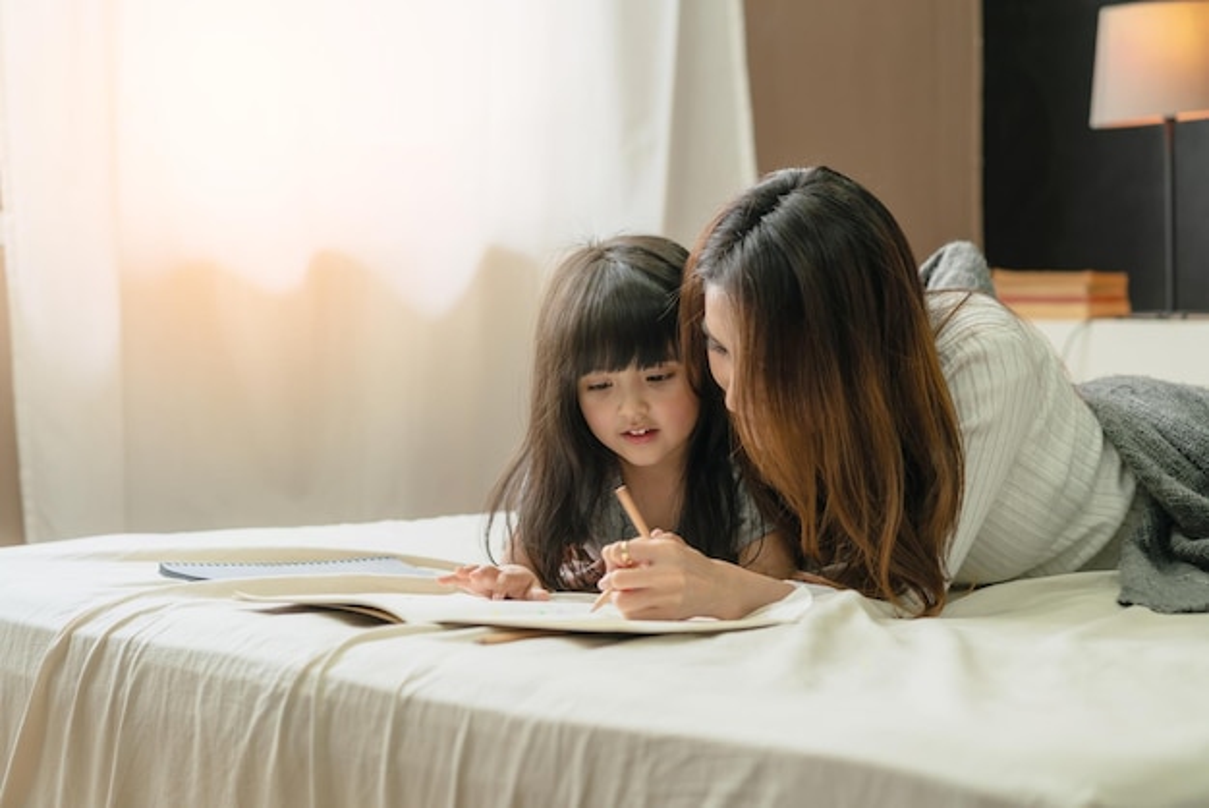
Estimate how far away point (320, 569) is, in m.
2.243
